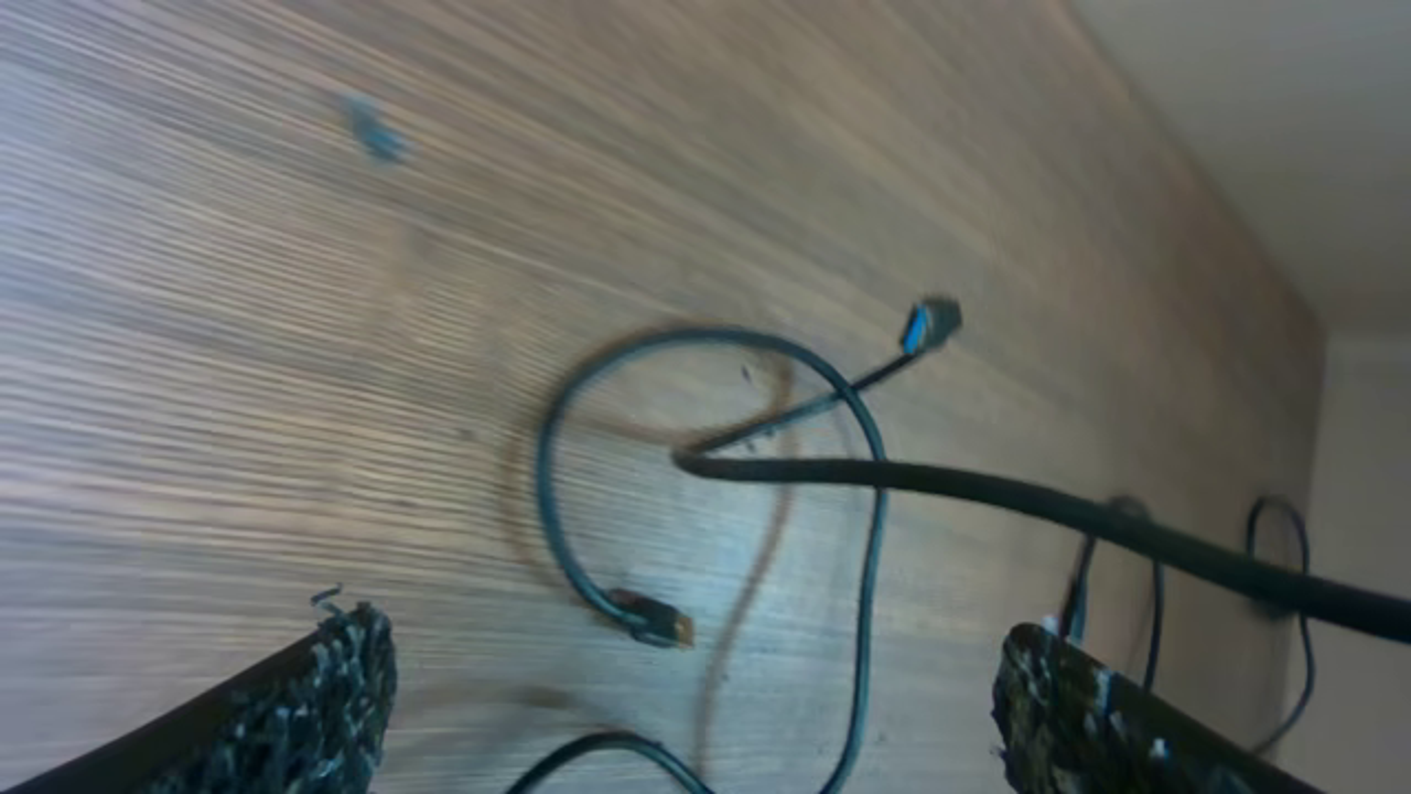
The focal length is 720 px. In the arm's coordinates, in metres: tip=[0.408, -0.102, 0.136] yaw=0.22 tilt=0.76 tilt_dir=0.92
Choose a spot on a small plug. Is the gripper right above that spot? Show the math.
Small plug: at (933, 320)
Going straight down, the gripper lands at: (411, 508)
Gap right in the picture ≈ 0.253 m
Gap up in the picture ≈ 0.078 m
Picture right, in the arm's axes = (cos(yaw), sin(yaw)) = (cos(0.22), sin(0.22)) = (0.976, 0.218)
Picture up, in the arm's axes = (-sin(yaw), cos(yaw)) = (-0.218, 0.976)
Move = gap right * picture right + gap up * picture up = 0.253 * (0.976, 0.218) + 0.078 * (-0.218, 0.976) = (0.230, 0.131) m
Goal = tip + move = (0.408, -0.102) + (0.230, 0.131) = (0.638, 0.029) m
Distance to move = sqrt(0.230^2 + 0.131^2) = 0.265 m
Lined up (within 0.02 m)? 0.265 >= 0.02, so no
